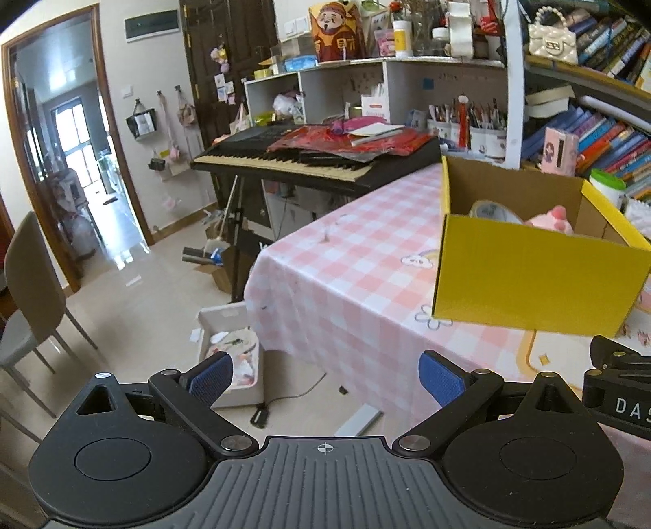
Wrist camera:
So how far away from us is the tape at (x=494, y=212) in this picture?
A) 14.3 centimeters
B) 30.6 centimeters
B
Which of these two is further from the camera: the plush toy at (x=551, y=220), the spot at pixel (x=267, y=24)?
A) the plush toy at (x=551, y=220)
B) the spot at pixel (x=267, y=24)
B
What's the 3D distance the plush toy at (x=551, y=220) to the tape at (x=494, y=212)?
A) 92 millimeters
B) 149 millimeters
A
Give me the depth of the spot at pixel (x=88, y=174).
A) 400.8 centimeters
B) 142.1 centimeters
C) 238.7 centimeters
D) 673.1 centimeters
C
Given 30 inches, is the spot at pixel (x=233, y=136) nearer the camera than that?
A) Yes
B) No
B
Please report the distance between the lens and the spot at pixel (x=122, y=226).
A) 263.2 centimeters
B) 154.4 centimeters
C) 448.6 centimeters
A
